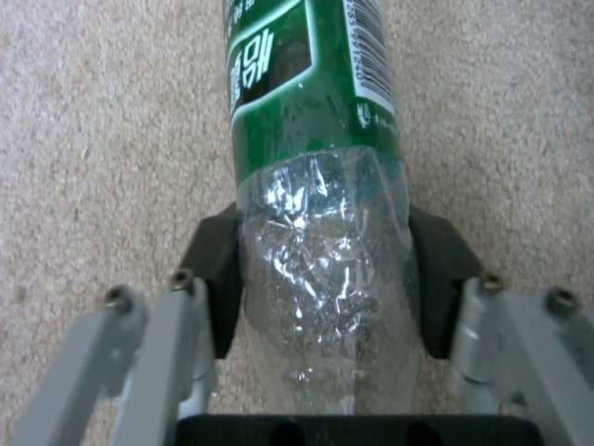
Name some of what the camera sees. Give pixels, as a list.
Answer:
- carpet (92, 123)
- bottle (309, 80)

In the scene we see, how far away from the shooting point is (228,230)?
101 mm

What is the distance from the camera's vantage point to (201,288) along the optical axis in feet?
0.273

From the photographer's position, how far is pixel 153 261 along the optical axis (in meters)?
0.141

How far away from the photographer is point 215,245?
0.313 feet

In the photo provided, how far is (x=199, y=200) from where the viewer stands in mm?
145

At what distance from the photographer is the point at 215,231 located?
100 millimetres
